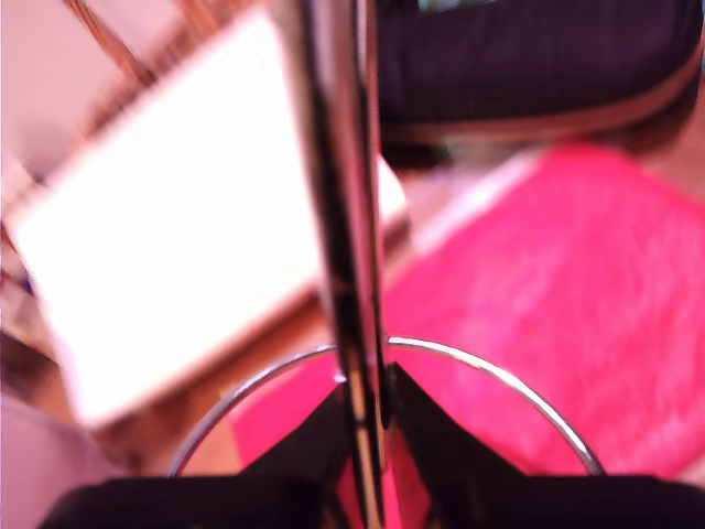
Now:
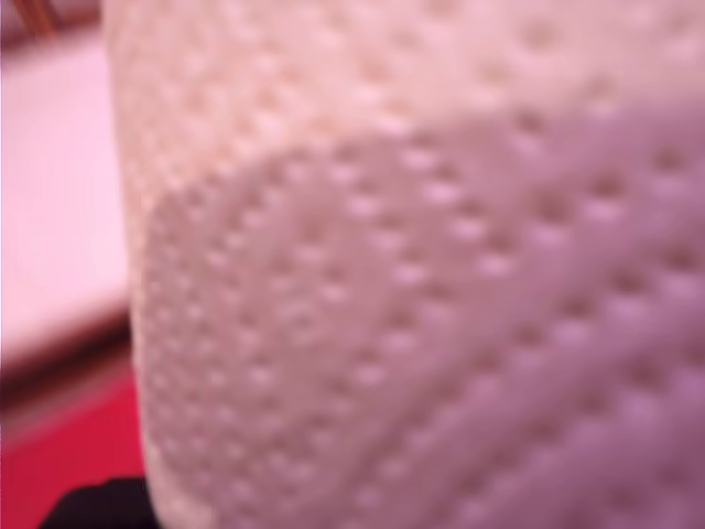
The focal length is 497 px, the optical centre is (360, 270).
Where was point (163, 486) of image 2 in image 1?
moved
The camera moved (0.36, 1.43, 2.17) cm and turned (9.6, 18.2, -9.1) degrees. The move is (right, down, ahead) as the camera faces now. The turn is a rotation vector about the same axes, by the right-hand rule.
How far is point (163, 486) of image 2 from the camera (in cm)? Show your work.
Same point in image 1: it moved, so can't triangulate
Estimated depth ≈ 5.6 cm
